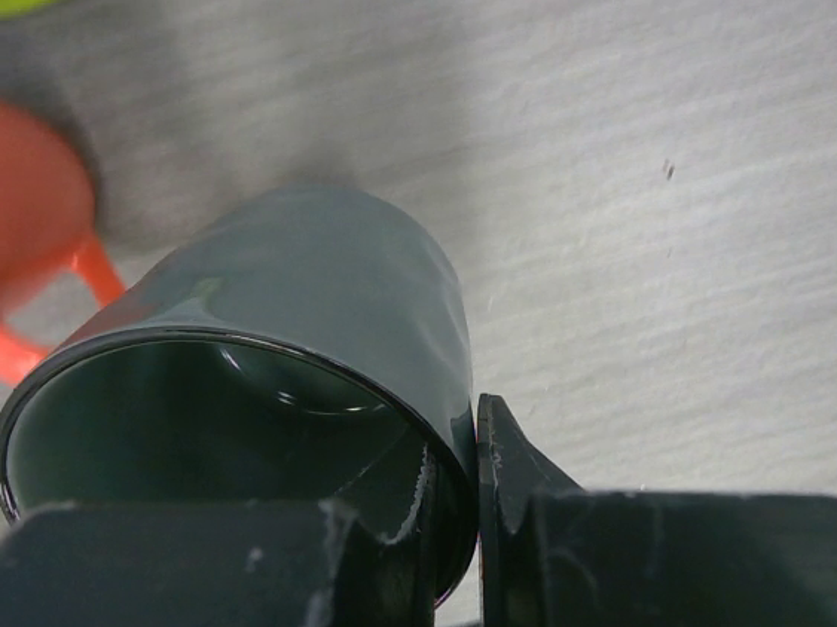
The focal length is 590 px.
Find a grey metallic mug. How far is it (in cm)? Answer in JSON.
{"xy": [315, 355], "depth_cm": 9.3}
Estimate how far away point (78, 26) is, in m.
0.196
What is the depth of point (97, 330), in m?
0.093
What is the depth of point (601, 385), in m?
0.262
